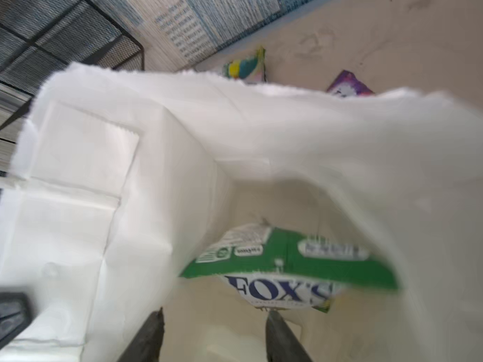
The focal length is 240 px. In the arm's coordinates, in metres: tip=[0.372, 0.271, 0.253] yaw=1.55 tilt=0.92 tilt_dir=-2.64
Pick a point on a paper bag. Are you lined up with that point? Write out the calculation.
Paper bag: pixel (99, 203)
Where the gripper would land if lowered straight down: (319, 290)
Error right in the image: about -0.063 m
Error up in the image: about 0.054 m
Image right, in the arm's axes = (cos(yaw), sin(yaw)) = (cos(1.55), sin(1.55)) = (0.021, 1.000)
Image up, in the arm's axes = (-sin(yaw), cos(yaw)) = (-1.000, 0.021)
Move = error right * image right + error up * image up = -0.063 * (0.021, 1.000) + 0.054 * (-1.000, 0.021) = (-0.055, -0.062) m
New position = tip + move = (0.372, 0.271) + (-0.055, -0.062) = (0.317, 0.209) m
Length of the move = sqrt((-0.055)^2 + (-0.062)^2) = 0.083 m
Lined up (within 0.02 m)? 0.083 >= 0.02, so no
